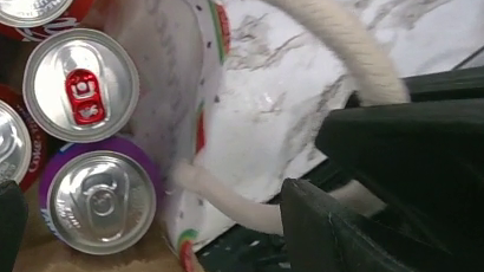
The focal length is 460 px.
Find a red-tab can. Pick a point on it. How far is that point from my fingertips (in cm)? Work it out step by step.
Where the fingertips would meet: pixel (151, 190), depth ≈ 14.9 cm
Red-tab can: pixel (82, 85), depth ≈ 20.8 cm
Forward = object depth - fingertip depth = 20.8 - 14.9 = 5.9 cm
Right of the fingertips ≈ -3.4 cm
Down from the fingertips ≈ -3.9 cm
Straight-line distance = √(forward² + right² + down²) = √(5.9² + (-3.4)² + (-3.9)²) = 7.8 cm
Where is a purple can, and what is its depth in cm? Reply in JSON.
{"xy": [102, 201], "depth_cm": 23.3}
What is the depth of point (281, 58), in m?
0.366
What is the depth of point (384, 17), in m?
0.379
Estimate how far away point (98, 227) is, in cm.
23.4
